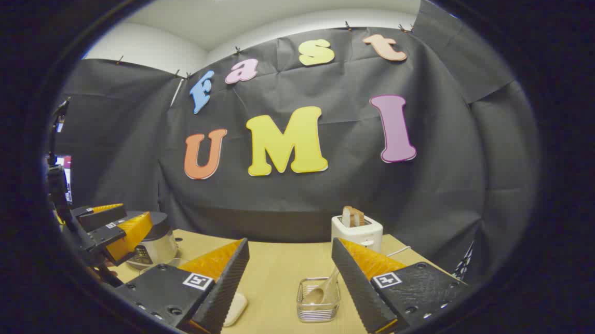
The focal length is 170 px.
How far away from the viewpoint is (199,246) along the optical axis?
0.613m

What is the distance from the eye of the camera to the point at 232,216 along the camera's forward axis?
2.463 ft

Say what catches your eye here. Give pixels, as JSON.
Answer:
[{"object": "chopstick holder", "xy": [317, 303]}]

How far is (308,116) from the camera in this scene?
28.31 inches

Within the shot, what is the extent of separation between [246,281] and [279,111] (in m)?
0.787

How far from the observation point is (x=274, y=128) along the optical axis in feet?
2.485

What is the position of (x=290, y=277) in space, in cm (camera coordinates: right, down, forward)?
(-1.5, 37.3, 40.7)

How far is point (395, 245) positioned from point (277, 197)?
0.557 meters

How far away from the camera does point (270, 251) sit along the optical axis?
60.6 cm

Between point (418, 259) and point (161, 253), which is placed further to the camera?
point (418, 259)

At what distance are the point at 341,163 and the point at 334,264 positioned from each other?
1.411 feet

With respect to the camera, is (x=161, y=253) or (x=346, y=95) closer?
(x=161, y=253)

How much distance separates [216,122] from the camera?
87.5 centimetres

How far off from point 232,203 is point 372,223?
62.3cm

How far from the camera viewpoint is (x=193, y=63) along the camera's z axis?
1.248m

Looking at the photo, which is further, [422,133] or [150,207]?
[150,207]

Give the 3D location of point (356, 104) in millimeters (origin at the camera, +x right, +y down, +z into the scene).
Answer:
(257, -311, 667)

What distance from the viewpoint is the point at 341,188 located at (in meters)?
0.649
